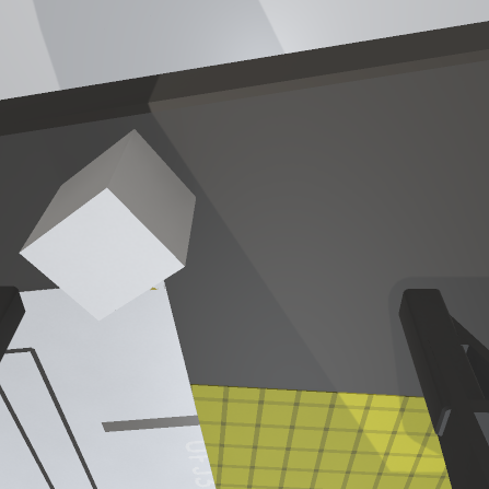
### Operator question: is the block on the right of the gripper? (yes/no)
No.

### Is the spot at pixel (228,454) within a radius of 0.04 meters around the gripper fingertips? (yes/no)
No.

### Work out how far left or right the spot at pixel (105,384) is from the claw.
Left 0.041 meters.

